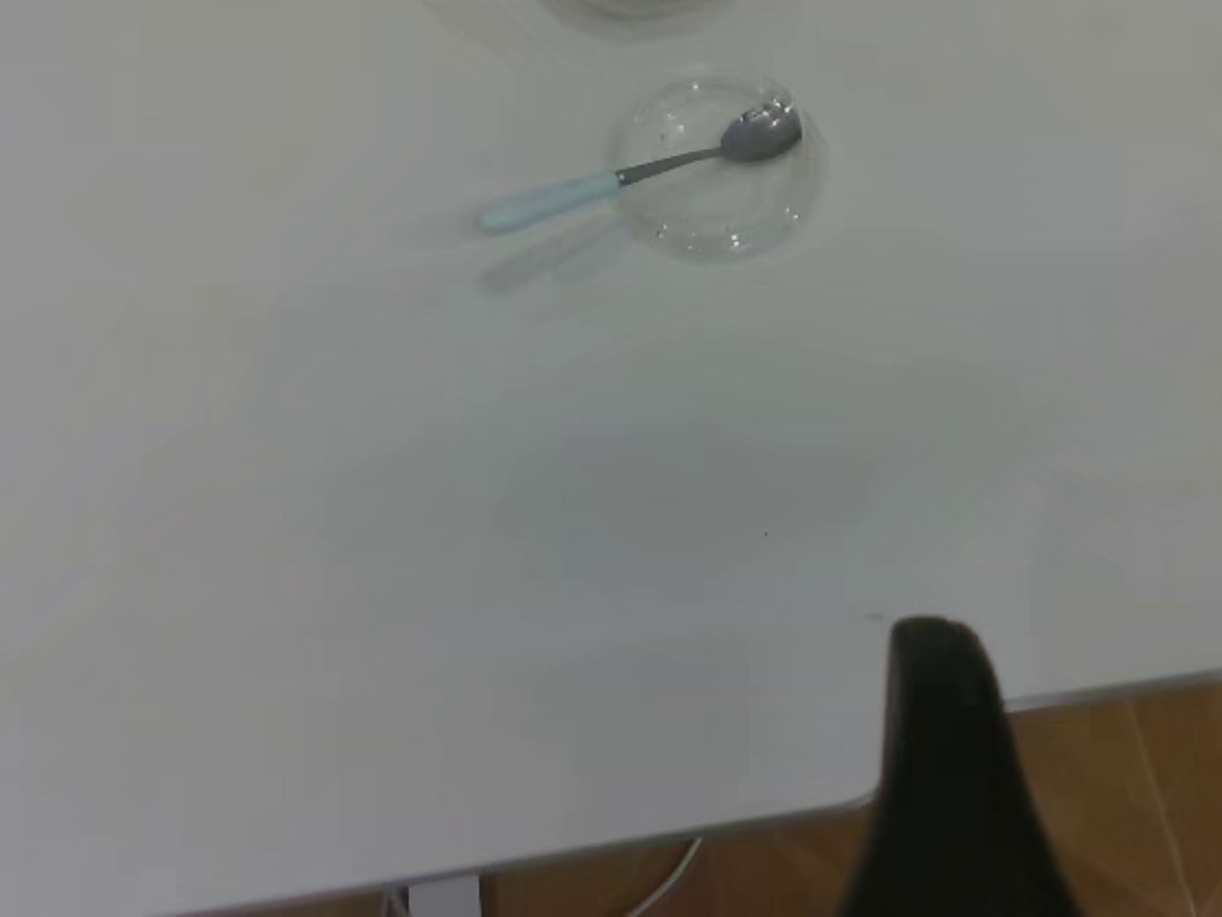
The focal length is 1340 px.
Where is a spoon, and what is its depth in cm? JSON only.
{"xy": [763, 130], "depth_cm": 56.7}
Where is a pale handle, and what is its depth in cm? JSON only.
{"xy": [539, 203], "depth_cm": 55.2}
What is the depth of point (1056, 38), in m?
0.59
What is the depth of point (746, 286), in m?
0.54
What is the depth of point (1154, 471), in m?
0.51
